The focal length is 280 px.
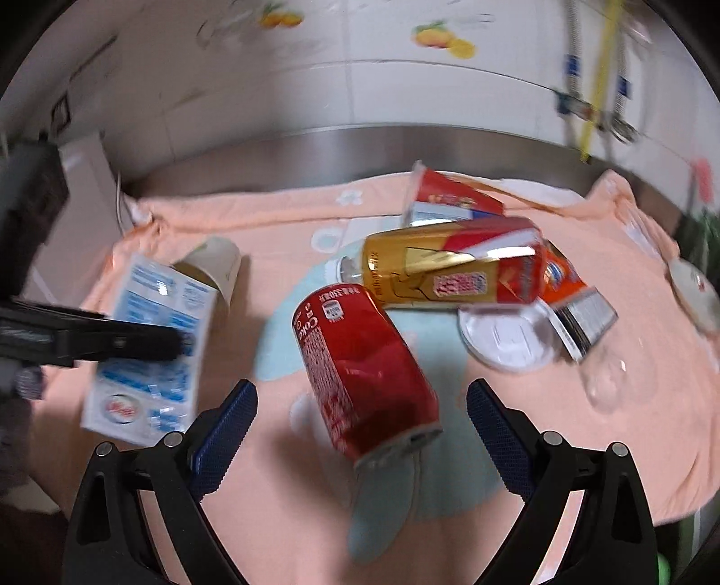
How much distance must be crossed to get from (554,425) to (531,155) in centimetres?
43.2

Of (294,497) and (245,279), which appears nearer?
(294,497)

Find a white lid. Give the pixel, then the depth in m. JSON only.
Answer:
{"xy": [508, 338], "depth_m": 0.205}

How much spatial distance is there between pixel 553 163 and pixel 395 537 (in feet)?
1.865

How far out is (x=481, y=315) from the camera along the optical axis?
0.222m

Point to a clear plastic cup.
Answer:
[607,383]

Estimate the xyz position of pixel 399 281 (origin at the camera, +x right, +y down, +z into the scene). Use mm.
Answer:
(30, -18, 200)

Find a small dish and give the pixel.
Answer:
(693, 293)

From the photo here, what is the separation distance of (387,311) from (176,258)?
0.314 meters

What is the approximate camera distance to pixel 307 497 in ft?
0.461

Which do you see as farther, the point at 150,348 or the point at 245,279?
the point at 245,279

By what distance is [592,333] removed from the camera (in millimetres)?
165

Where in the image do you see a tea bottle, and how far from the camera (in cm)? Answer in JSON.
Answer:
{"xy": [450, 269], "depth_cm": 18.3}

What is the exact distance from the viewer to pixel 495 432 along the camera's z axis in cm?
8.0

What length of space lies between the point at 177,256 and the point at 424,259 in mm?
347

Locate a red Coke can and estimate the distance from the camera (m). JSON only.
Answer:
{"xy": [364, 373], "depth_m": 0.135}

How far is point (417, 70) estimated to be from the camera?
29.3 cm

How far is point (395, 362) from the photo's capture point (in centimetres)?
14.0

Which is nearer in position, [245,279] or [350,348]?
[350,348]

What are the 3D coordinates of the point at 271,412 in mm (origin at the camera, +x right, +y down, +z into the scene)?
(-63, 78, 182)

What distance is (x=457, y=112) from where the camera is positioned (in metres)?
0.339

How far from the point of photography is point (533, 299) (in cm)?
17.8
